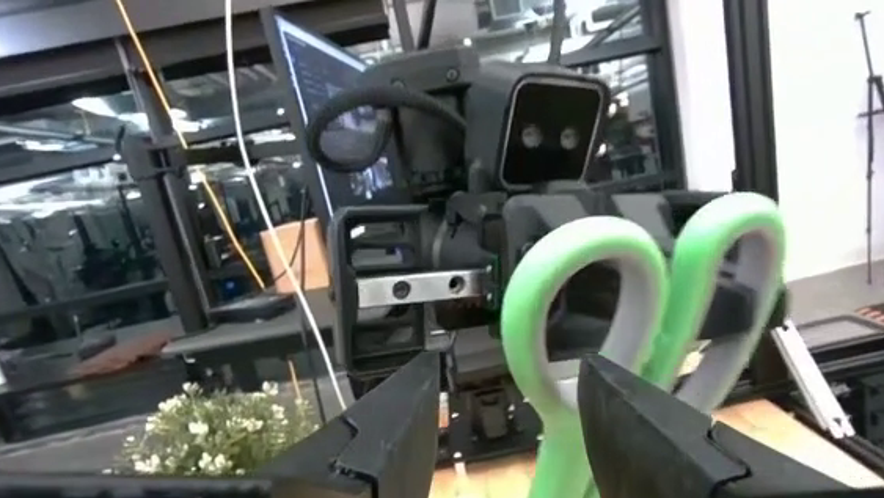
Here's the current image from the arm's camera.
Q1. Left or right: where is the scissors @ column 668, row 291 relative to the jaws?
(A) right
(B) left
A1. (A)

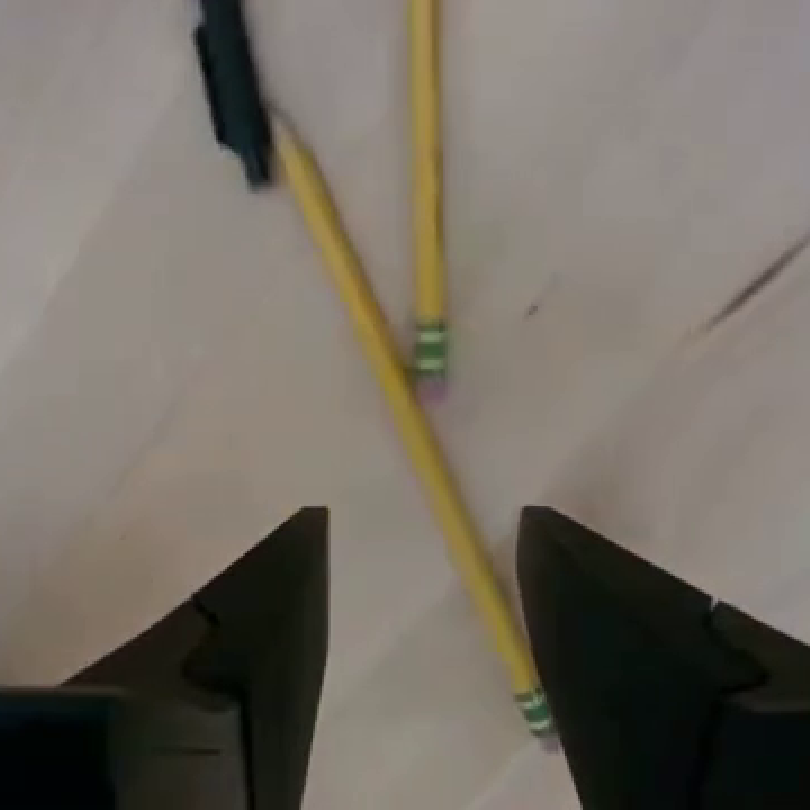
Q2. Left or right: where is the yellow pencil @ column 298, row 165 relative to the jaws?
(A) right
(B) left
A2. (B)

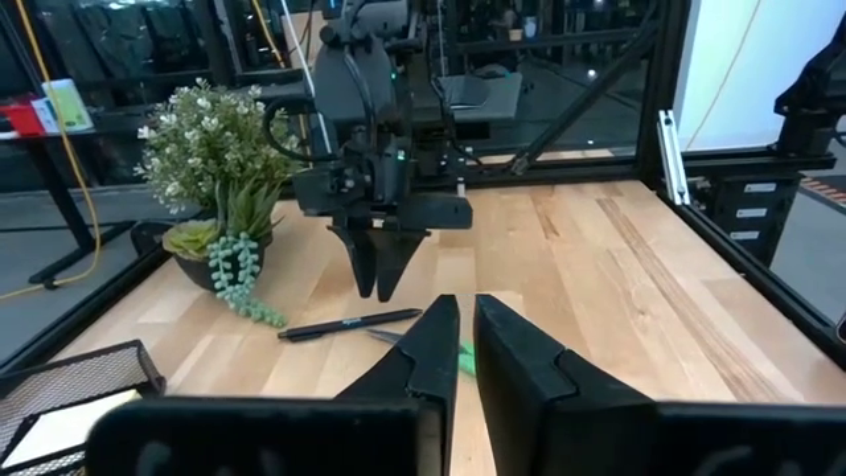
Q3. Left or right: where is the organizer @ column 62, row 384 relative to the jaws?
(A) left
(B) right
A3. (A)

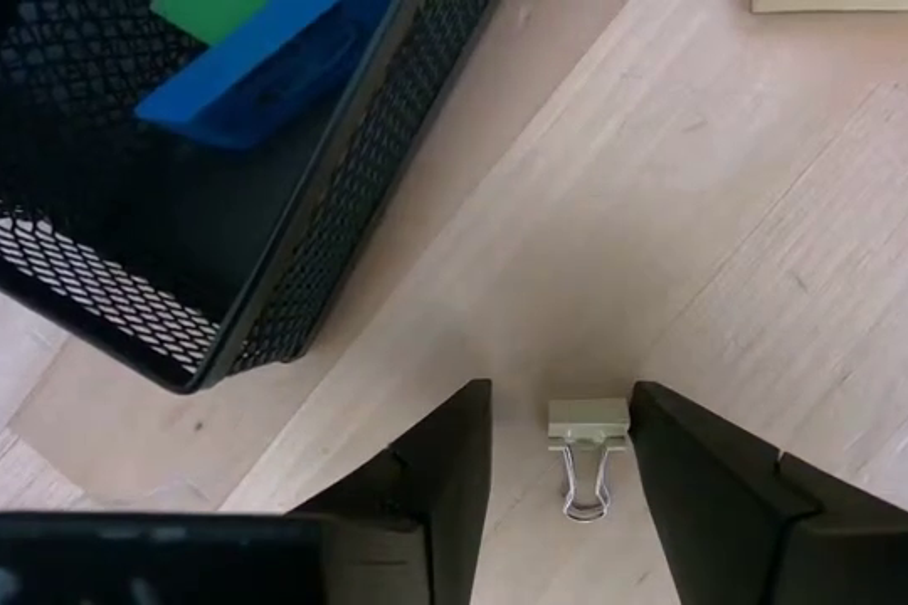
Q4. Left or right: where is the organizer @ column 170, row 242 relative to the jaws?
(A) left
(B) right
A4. (A)

